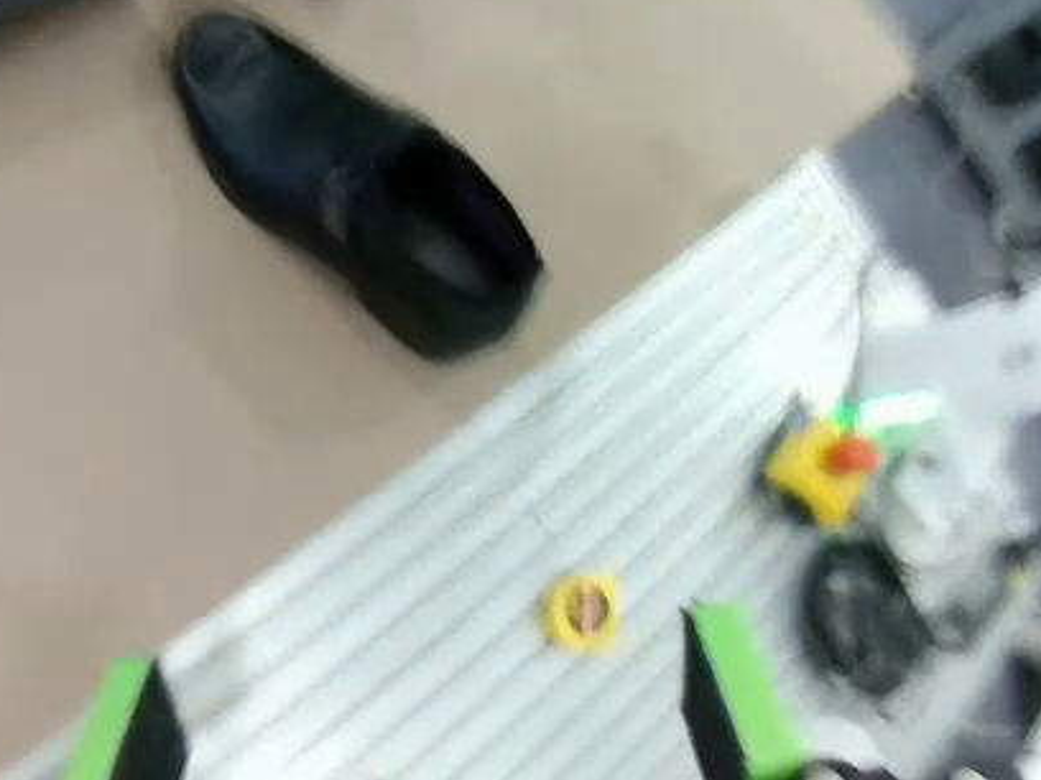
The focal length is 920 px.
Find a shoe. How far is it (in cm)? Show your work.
Position in the image: (345, 174)
Edge pixels: (296, 243), (403, 109)
Apparent size = √((403 - 296)² + (243 - 109)²) = 171 px
True size ≈ 9.5 cm
Depth = focal length × true size / apparent size = 920 × 9.5 / 171 = 51.1 cm
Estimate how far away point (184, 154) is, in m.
0.526
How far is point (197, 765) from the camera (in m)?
0.580
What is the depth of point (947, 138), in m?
2.280
